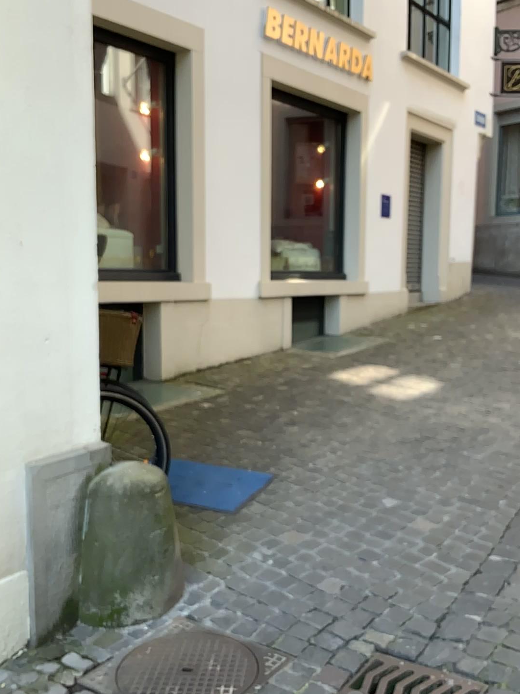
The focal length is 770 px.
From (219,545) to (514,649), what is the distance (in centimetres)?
135

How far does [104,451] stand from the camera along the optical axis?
2981 mm

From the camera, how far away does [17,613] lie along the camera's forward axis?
2.63 metres

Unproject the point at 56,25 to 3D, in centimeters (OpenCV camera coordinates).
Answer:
(-68, -108, 263)

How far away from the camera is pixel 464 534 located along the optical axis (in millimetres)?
3468

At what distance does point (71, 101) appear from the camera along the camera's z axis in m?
2.67

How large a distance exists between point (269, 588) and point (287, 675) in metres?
0.57

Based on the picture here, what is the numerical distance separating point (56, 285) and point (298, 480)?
1.94 meters

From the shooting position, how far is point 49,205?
2.68 m

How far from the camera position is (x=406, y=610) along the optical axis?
2.85m

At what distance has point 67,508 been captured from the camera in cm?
278

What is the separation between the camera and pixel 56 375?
274 cm

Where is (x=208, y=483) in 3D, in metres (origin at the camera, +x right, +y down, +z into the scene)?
(-0.27, 0.72, 4.05)

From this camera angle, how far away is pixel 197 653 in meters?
2.62

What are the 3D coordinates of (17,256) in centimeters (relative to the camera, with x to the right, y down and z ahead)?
(-80, -30, 257)
